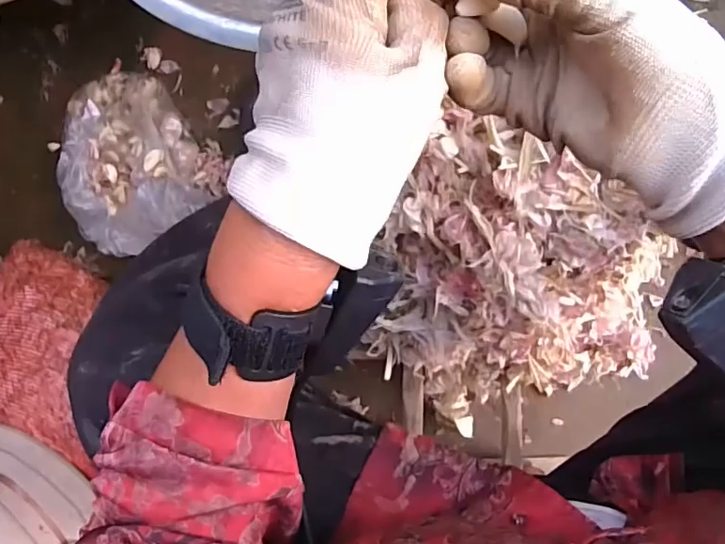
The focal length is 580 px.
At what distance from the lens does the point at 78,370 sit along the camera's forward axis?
306 millimetres

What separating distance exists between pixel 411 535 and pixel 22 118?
779 mm

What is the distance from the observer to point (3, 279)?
28.13 inches

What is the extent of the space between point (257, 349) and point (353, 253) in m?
0.055

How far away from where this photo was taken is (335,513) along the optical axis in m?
0.352

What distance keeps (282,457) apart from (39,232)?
72.7 centimetres

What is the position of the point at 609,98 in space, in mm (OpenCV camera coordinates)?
(86, -61, 183)

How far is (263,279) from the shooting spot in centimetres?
22.2

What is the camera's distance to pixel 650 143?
0.180 metres

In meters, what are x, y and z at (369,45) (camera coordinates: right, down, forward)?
(0.002, -0.077, 0.186)

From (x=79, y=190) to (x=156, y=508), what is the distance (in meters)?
0.588

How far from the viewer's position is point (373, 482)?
375mm

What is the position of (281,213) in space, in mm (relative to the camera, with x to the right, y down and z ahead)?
(-29, -21, 210)

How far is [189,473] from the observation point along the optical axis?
244mm

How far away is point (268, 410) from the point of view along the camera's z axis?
0.259 metres

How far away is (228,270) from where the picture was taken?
229 mm
